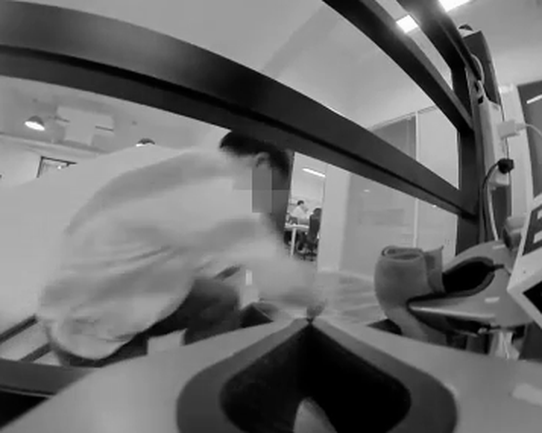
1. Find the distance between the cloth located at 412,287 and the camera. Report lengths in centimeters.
The photo places the cloth located at 412,287 at a depth of 17.5 cm.
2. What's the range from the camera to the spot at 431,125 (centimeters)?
The z-distance from the camera to the spot at 431,125 is 207.5 cm.
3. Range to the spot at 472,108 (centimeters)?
The photo places the spot at 472,108 at a depth of 31.4 cm.
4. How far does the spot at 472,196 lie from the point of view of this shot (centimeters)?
In camera coordinates, the spot at 472,196 has a depth of 30.1 cm.
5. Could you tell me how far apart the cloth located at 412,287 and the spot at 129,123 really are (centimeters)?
The actual distance between the cloth located at 412,287 and the spot at 129,123 is close to 612.6 cm.
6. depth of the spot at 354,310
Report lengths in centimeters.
As far as I can tell, the spot at 354,310 is 136.4 cm from the camera.
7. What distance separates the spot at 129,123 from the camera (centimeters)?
Measured from the camera, the spot at 129,123 is 478.4 cm away.
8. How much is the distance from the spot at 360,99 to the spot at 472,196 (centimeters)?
Measured point to point, the spot at 360,99 and the spot at 472,196 are 344.9 cm apart.
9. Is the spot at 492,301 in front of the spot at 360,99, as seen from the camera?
Yes.
